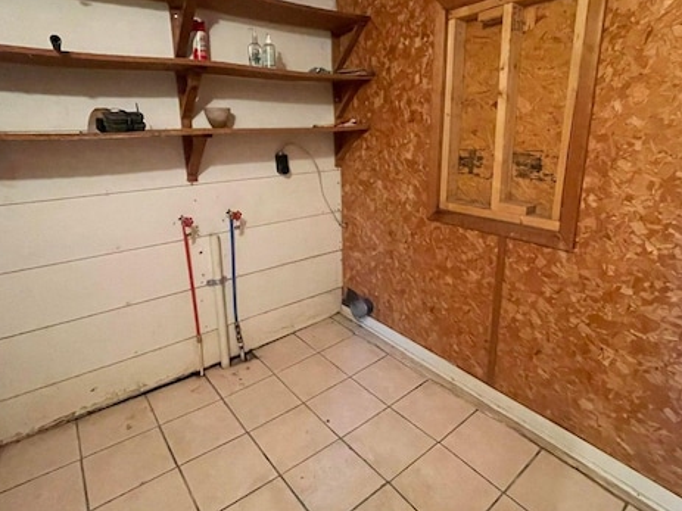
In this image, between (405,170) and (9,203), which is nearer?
(9,203)

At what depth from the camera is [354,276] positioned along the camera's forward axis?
265cm

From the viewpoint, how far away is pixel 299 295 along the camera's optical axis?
8.51 feet

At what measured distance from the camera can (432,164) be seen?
1858 mm

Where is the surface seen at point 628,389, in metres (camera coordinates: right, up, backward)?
(1.09, -0.50, -1.41)

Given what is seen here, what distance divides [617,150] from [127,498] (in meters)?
2.24

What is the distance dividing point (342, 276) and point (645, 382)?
1.81 meters

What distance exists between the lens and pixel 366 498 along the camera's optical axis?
152cm

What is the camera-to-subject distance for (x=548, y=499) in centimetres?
148

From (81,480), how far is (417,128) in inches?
85.3

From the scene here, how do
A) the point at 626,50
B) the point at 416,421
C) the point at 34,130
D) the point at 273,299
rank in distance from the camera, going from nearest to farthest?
the point at 626,50
the point at 34,130
the point at 416,421
the point at 273,299

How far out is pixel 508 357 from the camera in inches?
70.7

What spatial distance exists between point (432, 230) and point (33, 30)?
6.43ft

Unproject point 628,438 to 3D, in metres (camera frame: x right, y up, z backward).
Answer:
(1.11, -0.69, -1.46)

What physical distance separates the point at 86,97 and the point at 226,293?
1.20 metres

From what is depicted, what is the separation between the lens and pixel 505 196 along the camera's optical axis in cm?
166

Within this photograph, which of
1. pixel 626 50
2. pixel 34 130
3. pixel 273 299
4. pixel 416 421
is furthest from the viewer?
pixel 273 299

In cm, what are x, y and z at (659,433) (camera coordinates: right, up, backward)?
(116, -64, -137)

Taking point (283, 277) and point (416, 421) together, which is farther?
point (283, 277)

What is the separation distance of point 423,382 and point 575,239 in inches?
44.5

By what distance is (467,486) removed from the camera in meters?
1.54

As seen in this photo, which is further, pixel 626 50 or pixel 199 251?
pixel 199 251

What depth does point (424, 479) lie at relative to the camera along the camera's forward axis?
1.58 metres
